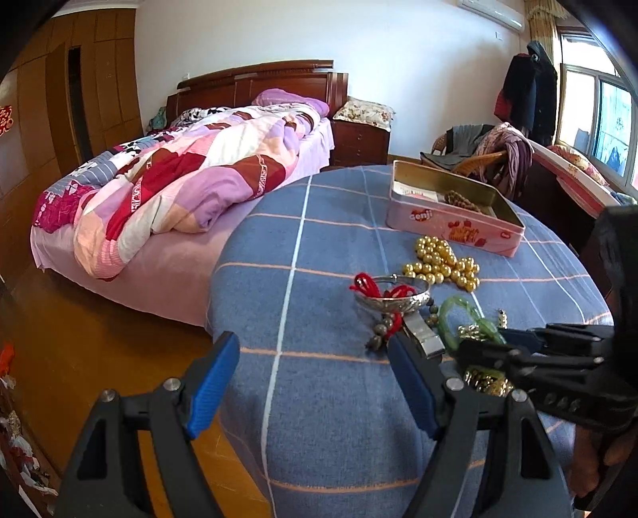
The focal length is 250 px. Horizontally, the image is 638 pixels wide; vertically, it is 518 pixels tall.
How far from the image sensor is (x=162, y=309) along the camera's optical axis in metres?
0.698

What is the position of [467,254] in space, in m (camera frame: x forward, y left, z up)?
(0.252, -0.188, 0.020)

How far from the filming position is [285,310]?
185 millimetres

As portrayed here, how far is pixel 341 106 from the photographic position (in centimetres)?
181.6

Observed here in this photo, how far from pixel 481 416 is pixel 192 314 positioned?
2.475 ft

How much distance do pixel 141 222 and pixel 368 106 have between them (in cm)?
206.9

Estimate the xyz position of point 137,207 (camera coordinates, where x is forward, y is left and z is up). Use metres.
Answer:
(0.561, 0.506, 0.187)

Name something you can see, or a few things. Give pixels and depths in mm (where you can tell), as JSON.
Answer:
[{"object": "bangle", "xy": [451, 315]}, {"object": "patchwork quilt", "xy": [191, 171]}, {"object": "blue checked cloth", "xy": [319, 259], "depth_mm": 237}]

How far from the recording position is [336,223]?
11.32 inches

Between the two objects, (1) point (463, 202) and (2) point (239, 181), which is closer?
(1) point (463, 202)

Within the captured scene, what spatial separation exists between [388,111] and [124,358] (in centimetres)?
254.3

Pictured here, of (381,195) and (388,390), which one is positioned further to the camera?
(381,195)

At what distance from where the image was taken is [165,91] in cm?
198.9

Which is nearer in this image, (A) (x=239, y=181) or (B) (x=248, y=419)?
(B) (x=248, y=419)

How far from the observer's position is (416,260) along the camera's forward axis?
245mm

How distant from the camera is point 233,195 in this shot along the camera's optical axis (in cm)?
53.5

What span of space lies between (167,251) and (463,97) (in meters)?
2.736

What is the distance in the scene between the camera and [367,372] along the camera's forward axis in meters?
0.149
